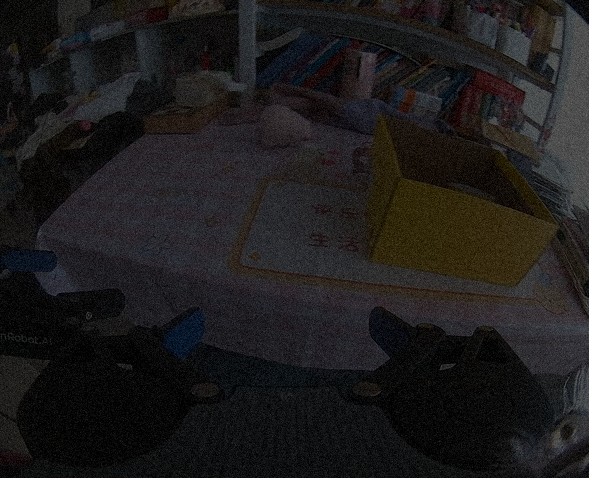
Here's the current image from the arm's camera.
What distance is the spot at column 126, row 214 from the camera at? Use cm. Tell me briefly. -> It's 36.2 cm away.
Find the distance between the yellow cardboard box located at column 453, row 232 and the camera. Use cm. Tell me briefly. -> About 25.8 cm.
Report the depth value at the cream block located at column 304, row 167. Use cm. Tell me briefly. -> Maybe 41.0 cm.
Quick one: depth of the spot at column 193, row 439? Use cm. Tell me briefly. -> 3.9 cm from the camera.
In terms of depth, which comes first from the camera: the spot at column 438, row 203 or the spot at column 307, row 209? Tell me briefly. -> Going with the spot at column 438, row 203.
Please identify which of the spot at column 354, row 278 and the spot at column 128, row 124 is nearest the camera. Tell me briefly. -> That would be the spot at column 354, row 278.
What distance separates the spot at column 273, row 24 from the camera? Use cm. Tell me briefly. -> Depth: 73.1 cm.
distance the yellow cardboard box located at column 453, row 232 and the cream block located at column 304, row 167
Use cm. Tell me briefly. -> approx 23.9 cm
